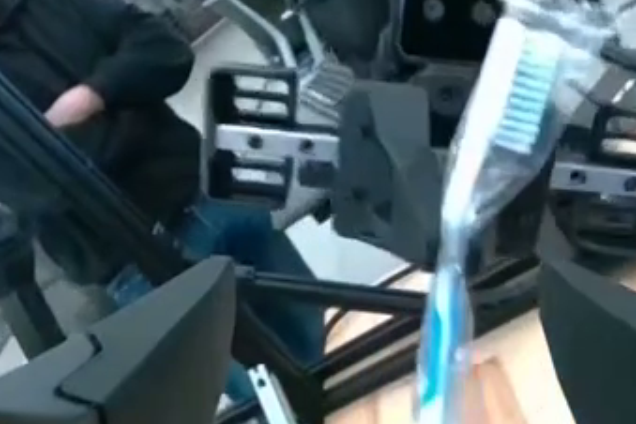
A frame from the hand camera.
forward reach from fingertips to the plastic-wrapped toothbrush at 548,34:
5.3 cm
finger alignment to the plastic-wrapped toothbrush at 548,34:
Right 4.2 cm, up 3.7 cm
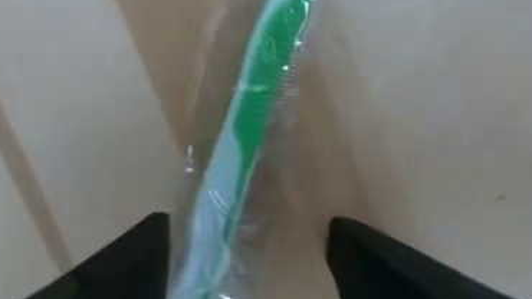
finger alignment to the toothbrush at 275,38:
Right 0.3 cm, up 4.4 cm
